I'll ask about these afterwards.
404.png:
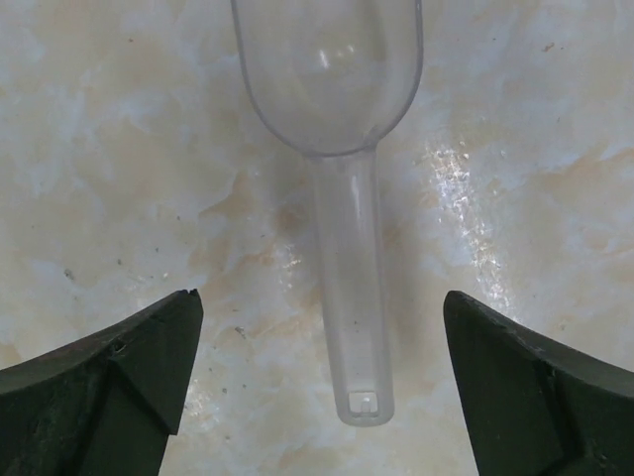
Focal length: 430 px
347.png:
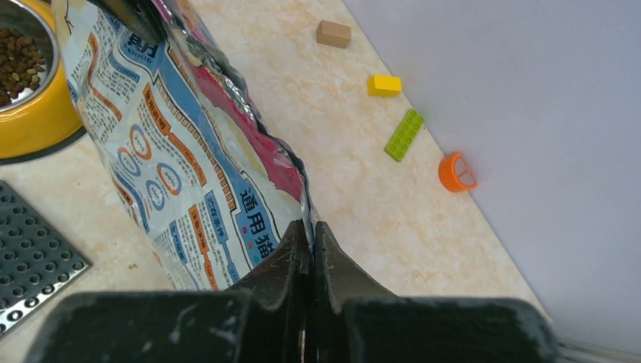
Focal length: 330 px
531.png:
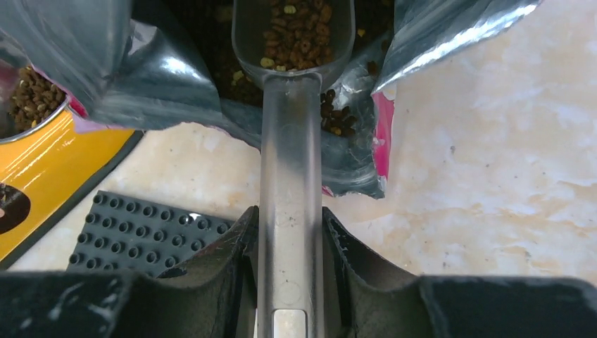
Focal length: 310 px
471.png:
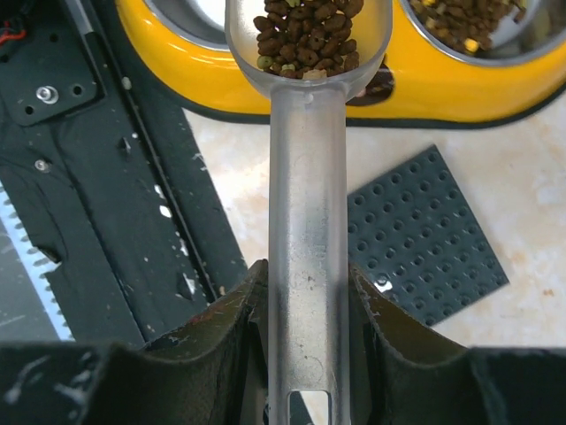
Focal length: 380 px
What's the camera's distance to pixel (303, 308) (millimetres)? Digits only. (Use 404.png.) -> 196
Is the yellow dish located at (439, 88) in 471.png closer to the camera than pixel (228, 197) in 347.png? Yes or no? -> No.
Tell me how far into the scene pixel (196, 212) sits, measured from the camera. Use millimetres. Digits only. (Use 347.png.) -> 202
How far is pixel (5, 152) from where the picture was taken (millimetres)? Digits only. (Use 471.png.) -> 316
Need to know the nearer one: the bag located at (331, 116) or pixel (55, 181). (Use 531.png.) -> bag located at (331, 116)
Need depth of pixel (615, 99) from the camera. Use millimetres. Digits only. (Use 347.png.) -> 352
